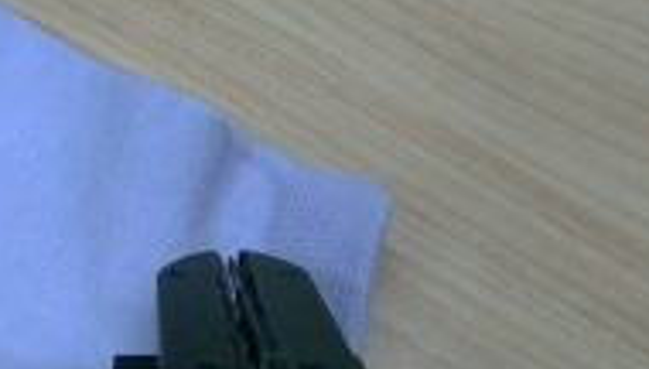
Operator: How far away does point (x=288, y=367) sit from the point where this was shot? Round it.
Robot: Roughly 3 in.
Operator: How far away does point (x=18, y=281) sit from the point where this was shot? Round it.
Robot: Roughly 4 in.
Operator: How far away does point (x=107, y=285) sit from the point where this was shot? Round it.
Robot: Roughly 4 in.
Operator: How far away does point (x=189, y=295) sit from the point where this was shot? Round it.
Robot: Roughly 3 in.
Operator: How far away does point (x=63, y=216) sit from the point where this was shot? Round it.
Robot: Roughly 4 in.
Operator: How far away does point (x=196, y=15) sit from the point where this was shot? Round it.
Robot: Roughly 6 in.
